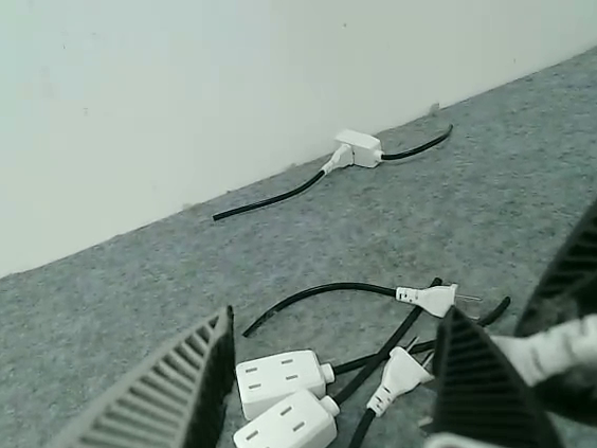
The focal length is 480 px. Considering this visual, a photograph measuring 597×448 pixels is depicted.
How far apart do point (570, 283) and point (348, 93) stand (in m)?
0.443

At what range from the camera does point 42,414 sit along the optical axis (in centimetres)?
31.2

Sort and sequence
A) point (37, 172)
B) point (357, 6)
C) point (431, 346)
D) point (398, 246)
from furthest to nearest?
point (357, 6)
point (37, 172)
point (398, 246)
point (431, 346)

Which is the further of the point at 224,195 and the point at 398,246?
the point at 224,195

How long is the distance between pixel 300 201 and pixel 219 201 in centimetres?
8.9

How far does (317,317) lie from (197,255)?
0.143 m

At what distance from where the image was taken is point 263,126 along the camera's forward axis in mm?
498

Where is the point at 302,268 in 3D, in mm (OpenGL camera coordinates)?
(3, -36, -383)

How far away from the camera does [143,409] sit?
0.086 meters

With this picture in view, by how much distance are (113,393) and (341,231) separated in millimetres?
334

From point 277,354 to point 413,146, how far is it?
30.6 cm

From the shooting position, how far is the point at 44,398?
12.71 inches

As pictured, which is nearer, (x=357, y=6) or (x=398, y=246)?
(x=398, y=246)

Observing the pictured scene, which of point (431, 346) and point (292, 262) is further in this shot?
point (292, 262)

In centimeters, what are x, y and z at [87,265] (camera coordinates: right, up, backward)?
(-20.1, -3.9, -45.0)

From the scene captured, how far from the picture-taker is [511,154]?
0.461 meters

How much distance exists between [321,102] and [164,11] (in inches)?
7.18

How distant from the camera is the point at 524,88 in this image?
22.52 inches

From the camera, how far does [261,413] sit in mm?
259

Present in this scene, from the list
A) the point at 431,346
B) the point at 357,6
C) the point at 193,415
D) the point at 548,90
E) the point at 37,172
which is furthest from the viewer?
the point at 548,90

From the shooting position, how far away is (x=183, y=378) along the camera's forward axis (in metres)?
0.094

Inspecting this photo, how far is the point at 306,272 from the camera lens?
378mm

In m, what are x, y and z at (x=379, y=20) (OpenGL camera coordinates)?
(0.084, 0.211, -0.507)
